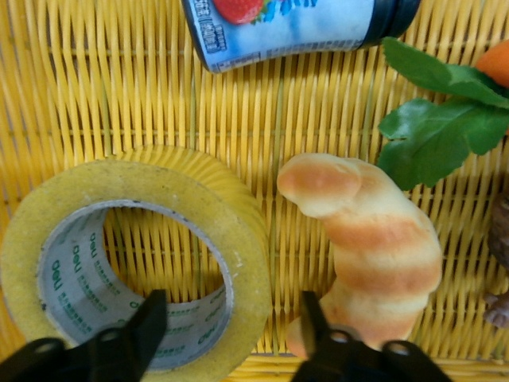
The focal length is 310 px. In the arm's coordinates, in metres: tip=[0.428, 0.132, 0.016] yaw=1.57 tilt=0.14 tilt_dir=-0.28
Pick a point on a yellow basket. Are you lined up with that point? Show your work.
Yellow basket: at (103, 77)
Spot straight below the gripper: (236, 304)
Error right in the image ≈ -0.063 m
Error up in the image ≈ 0.117 m
Image right, in the arm's axes = (cos(yaw), sin(yaw)) = (cos(1.57), sin(1.57)) = (0.001, 1.000)
Image up, in the arm's axes = (-sin(yaw), cos(yaw)) = (-1.000, 0.001)
Move = error right × image right + error up × image up = -0.063 × (0.001, 1.000) + 0.117 × (-1.000, 0.001) = (-0.117, -0.063) m
Goal = tip + move = (0.428, 0.132) + (-0.117, -0.063) = (0.311, 0.069) m
Length of the move = √((-0.117)² + (-0.063)²) = 0.133 m
Lined up (within 0.02 m)? 0.133 ≥ 0.02, so no
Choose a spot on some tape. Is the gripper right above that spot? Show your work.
Tape: at (64, 292)
Spot straight below the gripper: (236, 304)
Error right in the image ≈ -0.078 m
Error up in the image ≈ 0.019 m
Image right, in the arm's axes = (cos(yaw), sin(yaw)) = (cos(1.57), sin(1.57)) = (0.001, 1.000)
Image up, in the arm's axes = (-sin(yaw), cos(yaw)) = (-1.000, 0.001)
Move = error right × image right + error up × image up = -0.078 × (0.001, 1.000) + 0.019 × (-1.000, 0.001) = (-0.019, -0.078) m
Goal = tip + move = (0.428, 0.132) + (-0.019, -0.078) = (0.409, 0.054) m
Length of the move = √((-0.019)² + (-0.078)²) = 0.080 m
Lined up (within 0.02 m)? 0.080 ≥ 0.02, so no
